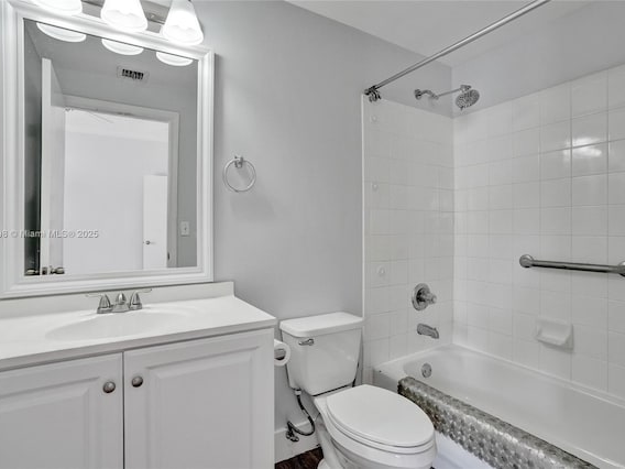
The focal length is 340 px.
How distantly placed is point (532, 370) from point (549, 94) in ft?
5.34

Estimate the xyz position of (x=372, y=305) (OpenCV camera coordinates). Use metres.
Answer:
(0.37, 0.44, 2.08)

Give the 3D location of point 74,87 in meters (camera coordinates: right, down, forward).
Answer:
(-0.95, -0.59, 1.33)

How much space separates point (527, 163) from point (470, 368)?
4.40 ft

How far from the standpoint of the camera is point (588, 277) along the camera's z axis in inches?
70.8

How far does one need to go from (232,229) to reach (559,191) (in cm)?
182

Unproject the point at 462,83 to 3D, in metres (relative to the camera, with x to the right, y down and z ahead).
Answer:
(1.09, -1.10, 2.45)

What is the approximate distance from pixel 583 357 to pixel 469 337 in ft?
2.21

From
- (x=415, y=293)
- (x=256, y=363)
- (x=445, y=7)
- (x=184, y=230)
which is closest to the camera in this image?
(x=256, y=363)

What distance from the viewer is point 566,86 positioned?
74.3 inches

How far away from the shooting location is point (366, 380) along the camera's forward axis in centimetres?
204

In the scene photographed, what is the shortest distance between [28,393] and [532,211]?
7.97 feet

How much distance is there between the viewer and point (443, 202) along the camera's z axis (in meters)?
2.43

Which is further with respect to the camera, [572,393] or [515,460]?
[572,393]

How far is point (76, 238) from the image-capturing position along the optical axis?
52.0 inches

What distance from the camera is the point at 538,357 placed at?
6.56 ft

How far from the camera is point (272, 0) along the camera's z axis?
1.73m

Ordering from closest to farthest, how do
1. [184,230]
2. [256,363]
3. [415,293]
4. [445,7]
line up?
[256,363] < [184,230] < [445,7] < [415,293]

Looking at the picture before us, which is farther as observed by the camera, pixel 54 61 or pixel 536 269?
pixel 536 269

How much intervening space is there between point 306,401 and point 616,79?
2283 mm

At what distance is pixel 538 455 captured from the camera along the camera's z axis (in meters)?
1.20

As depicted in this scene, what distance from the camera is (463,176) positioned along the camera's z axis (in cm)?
243

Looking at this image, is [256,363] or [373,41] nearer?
[256,363]
